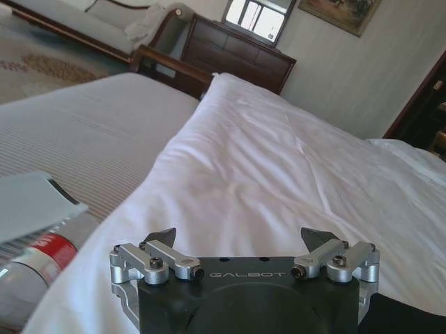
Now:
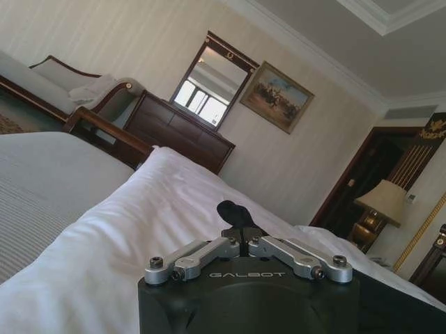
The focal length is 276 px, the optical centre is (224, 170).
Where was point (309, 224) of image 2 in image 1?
[383, 136]
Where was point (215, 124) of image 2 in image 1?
[272, 39]
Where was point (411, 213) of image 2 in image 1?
out of view
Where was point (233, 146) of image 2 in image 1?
[294, 61]
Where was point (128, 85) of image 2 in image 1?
[178, 12]
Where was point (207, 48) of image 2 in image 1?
out of view
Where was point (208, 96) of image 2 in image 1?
[262, 6]
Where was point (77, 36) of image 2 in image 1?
out of view
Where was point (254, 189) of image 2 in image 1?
[319, 106]
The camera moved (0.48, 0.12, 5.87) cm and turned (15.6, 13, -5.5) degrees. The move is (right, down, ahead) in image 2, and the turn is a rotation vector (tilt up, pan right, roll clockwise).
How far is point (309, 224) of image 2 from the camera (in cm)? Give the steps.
Match in image 1: (383, 136)
Lens distortion: small
Corrected for the turn = (383, 136) rotated by (-15.6, -13, 5.5) degrees = (308, 223)
Shift in x = 308 - 309 = -1 px, too small to triangulate
Estimated depth ≈ 384.5 cm
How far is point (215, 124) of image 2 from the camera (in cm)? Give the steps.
Match in image 1: (272, 39)
Lens distortion: small
Corrected for the turn = (272, 39) rotated by (-15.6, -13, 5.5) degrees = (215, 126)
Shift in y = 126 - 124 = 2 px, too small to triangulate
Estimated depth ≈ 349.9 cm
